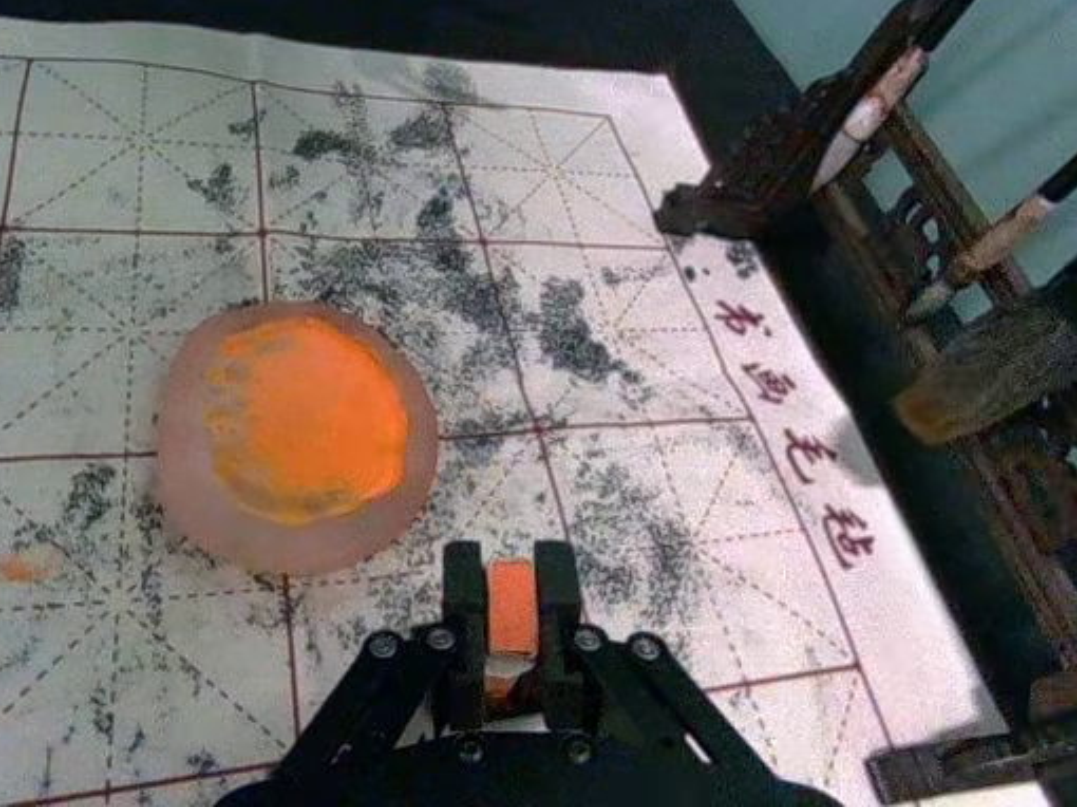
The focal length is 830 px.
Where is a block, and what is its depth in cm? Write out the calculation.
Pixel: (514, 613)
Endpoints: (513, 560), (513, 658)
Size in the image = 658 - 560 = 98 px
Real size: about 1.7 cm
Distance from the camera = focal length * real size / size in the image = 830 * 1.7 / 98 = 14.4 cm
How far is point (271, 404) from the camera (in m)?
0.287
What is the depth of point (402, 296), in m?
0.348
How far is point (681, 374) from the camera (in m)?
0.361
